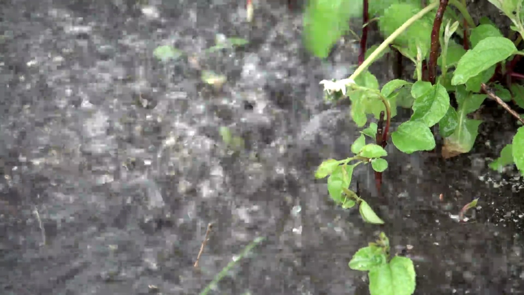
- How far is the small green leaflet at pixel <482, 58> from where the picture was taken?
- ~31.7 cm
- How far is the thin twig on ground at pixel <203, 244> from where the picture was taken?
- ~41.1 cm
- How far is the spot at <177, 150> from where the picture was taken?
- ~42.9 cm
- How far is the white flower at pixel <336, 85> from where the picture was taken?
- ~31.0 cm
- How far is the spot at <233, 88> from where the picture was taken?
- ~44.2 cm
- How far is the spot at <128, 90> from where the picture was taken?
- ~44.4 cm
